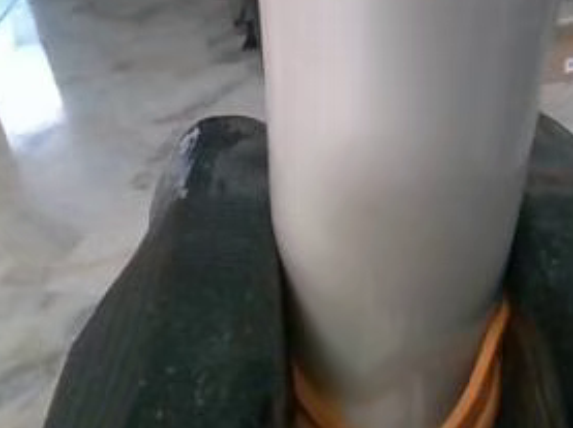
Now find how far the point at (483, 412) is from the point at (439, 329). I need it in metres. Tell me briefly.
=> Looks like 0.011 m.
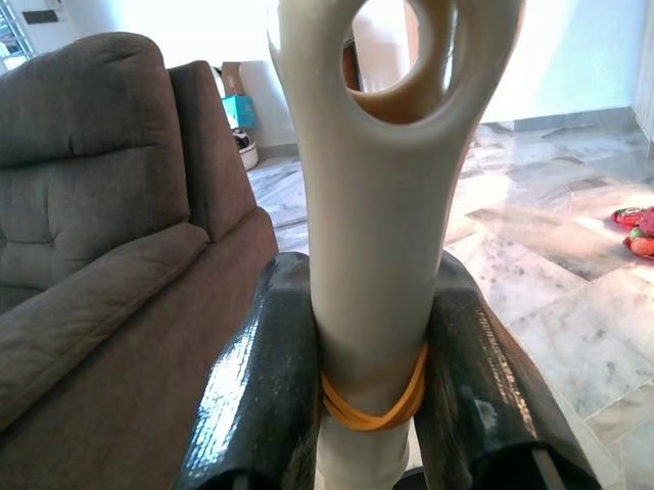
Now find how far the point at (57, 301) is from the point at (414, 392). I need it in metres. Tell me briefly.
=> Looks like 0.864 m.
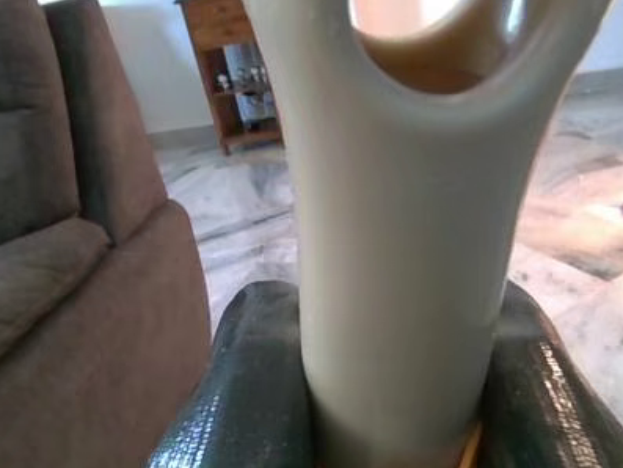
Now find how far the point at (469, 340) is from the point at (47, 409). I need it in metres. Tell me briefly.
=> Looks like 0.930 m.
